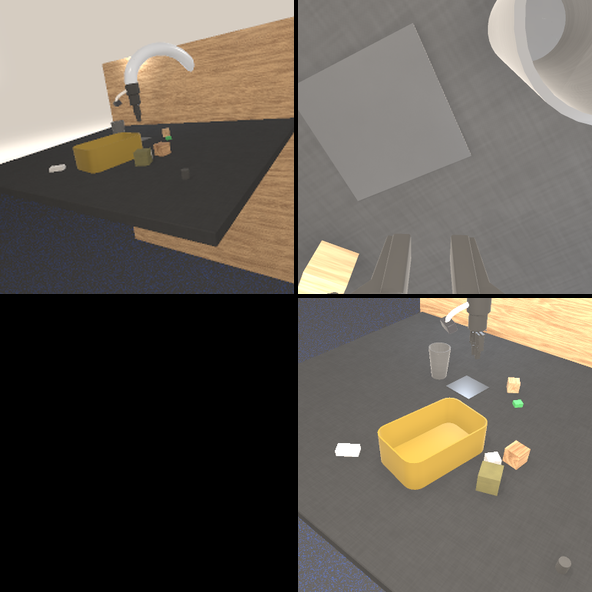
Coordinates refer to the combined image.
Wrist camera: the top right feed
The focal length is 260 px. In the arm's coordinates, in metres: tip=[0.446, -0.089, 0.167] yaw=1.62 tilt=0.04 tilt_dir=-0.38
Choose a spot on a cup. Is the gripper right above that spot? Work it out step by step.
Cup: pixel (566, 54)
Spot straight below the gripper: (433, 168)
Offset right in the image ≈ 0.073 m
Offset up in the image ≈ 0.083 m
Image right, in the arm's axes = (cos(yaw), sin(yaw)) = (cos(1.62), sin(1.62)) = (-0.049, 0.999)
Image up, in the arm's axes = (-sin(yaw), cos(yaw)) = (-0.999, -0.049)
Move = offset right × image right + offset up × image up = 0.073 × (-0.049, 0.999) + 0.083 × (-0.999, -0.049) = (-0.086, 0.069) m
Target = tip + move = (0.446, -0.089) + (-0.086, 0.069) = (0.360, -0.020) m
Length of the move = √((-0.086)² + 0.069²) = 0.110 m
Lined up (within 0.02 m)? 0.110 ≥ 0.02, so no
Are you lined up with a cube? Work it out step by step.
Cube: pixel (327, 270)
Spot straight below the gripper: (433, 168)
Offset right in the image ≈ -0.082 m
Offset up in the image ≈ -0.081 m
Image right, in the arm's axes = (cos(yaw), sin(yaw)) = (cos(1.62), sin(1.62)) = (-0.049, 0.999)
Image up, in the arm's axes = (-sin(yaw), cos(yaw)) = (-0.999, -0.049)
Move = offset right × image right + offset up × image up = -0.082 × (-0.049, 0.999) + (-0.081) × (-0.999, -0.049) = (0.085, -0.078) m
Target = tip + move = (0.446, -0.089) + (0.085, -0.078) = (0.531, -0.167) m
Length of the move = √(0.085² + (-0.078)²) = 0.115 m
Lined up (within 0.02 m)? 0.115 ≥ 0.02, so no
